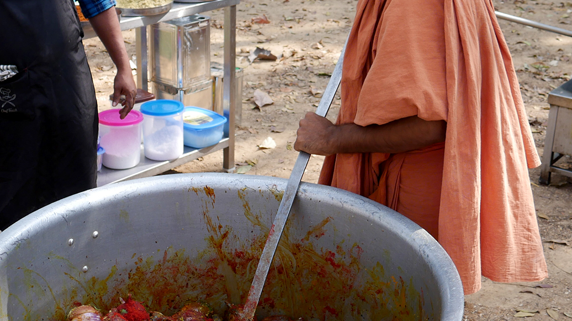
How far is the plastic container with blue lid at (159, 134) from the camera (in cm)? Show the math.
Edge pixels: (161, 99), (161, 160)
True span: about 34.3 cm
Span in the image = 160 - 99 = 61 px
Focal length: about 750 px
Depth = focal length * true span / span in the image = 750 * 34.3 / 61 = 421.7 cm
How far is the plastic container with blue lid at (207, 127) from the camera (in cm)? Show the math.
Edge pixels: (183, 120), (227, 120)
True span: about 26.2 cm
Span in the image = 227 - 183 = 44 px
Depth = focal length * true span / span in the image = 750 * 26.2 / 44 = 446.6 cm
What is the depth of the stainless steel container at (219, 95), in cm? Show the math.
Edge pixels: (238, 66), (236, 125)
True span: about 37.1 cm
Span in the image = sqrt((238 - 236)^2 + (125 - 66)^2) = 59 px
Depth = focal length * true span / span in the image = 750 * 37.1 / 59 = 471.6 cm
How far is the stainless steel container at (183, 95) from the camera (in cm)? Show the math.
Edge pixels: (152, 89), (213, 87)
True span: about 38.0 cm
Span in the image = sqrt((213 - 152)^2 + (89 - 87)^2) = 61 px
Depth = focal length * true span / span in the image = 750 * 38.0 / 61 = 467.2 cm
